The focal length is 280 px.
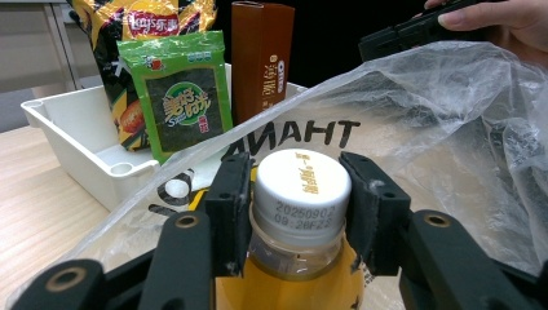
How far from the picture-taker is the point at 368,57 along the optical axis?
0.314m

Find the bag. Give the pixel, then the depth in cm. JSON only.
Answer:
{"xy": [446, 129], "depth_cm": 21.3}

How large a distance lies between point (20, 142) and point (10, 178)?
0.087 metres

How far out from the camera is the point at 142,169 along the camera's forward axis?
0.715ft

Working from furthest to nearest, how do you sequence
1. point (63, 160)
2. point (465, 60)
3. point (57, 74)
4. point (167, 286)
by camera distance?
point (57, 74) → point (63, 160) → point (465, 60) → point (167, 286)

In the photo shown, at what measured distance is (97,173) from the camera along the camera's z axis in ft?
0.776

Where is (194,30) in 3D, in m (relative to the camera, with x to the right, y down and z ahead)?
(-0.097, -0.153, 0.340)

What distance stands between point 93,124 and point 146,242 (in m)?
0.248

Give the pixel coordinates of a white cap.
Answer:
(301, 185)

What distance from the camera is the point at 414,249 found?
0.065 meters

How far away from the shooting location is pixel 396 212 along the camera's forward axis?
73 millimetres

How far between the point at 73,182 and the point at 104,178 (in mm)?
121

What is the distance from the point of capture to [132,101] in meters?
0.330

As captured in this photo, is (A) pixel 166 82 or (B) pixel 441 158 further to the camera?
(A) pixel 166 82

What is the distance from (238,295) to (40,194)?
0.319 meters

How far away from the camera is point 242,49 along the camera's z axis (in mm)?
329

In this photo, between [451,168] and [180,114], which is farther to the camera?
[180,114]

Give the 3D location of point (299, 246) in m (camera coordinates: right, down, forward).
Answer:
(0.007, 0.024, 0.076)

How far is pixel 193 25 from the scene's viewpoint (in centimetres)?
34.0
